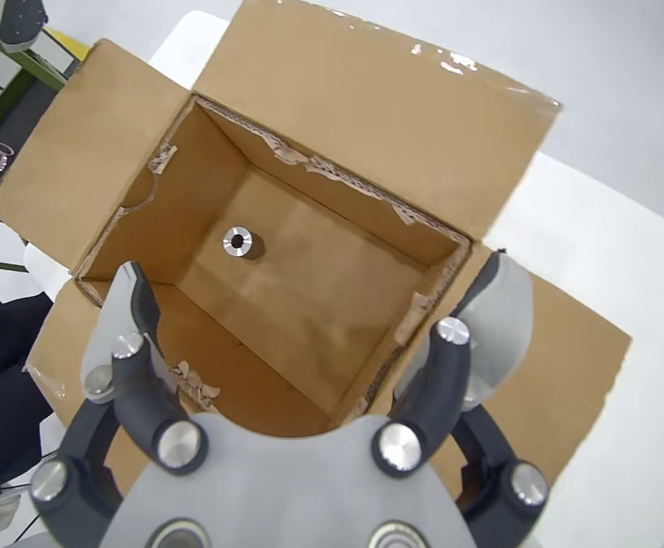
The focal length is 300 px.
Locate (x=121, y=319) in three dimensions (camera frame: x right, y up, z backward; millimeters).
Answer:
(-68, -15, -88)

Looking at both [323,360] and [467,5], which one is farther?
[467,5]

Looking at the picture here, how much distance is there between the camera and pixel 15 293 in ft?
3.607

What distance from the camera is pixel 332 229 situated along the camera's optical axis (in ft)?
1.274

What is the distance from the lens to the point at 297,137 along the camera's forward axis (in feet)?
0.791

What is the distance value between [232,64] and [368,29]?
0.132m

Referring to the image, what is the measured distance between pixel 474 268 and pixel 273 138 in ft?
0.655

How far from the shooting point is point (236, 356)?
0.355 meters

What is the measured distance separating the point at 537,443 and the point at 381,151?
0.230 meters

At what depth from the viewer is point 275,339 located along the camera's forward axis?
1.279ft

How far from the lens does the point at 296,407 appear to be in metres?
0.338

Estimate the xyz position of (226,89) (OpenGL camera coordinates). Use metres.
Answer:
(-0.103, 0.178, -0.254)

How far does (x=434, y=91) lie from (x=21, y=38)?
36.8cm

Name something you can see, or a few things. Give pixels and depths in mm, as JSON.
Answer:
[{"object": "open cardboard box", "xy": [374, 115], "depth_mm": 228}, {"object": "small metal cylinder", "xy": [239, 240], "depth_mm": 365}, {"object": "white counter", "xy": [614, 250], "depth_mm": 344}]

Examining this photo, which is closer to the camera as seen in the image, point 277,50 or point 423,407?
point 423,407

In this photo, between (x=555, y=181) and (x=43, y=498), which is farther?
(x=555, y=181)

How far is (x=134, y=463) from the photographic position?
0.241 meters

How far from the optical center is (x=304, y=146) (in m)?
0.242
